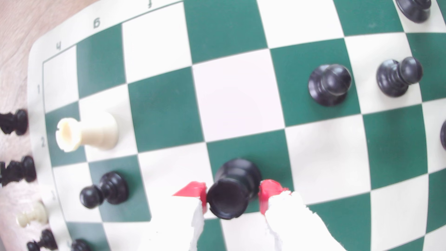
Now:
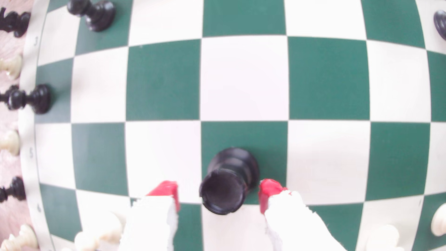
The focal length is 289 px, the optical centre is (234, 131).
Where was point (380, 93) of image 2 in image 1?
[380, 232]
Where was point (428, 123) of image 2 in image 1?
[422, 236]
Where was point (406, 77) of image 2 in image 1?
[406, 210]
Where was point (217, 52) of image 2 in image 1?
[237, 230]
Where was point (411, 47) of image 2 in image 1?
[414, 179]
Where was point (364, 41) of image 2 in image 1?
[369, 193]
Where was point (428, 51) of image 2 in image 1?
[430, 175]
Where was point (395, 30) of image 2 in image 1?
[399, 169]
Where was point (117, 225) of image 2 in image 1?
out of view
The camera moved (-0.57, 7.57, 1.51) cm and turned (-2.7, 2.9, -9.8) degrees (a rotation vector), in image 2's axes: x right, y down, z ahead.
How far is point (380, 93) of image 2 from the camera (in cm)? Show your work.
Match in image 1: (380, 232)
Lens distortion: too large to triangulate
Depth by eye ≈ 11.3 cm
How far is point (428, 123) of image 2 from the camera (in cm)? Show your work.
Match in image 1: (422, 236)
Lens distortion: too large to triangulate
Depth by eye ≈ 11.0 cm
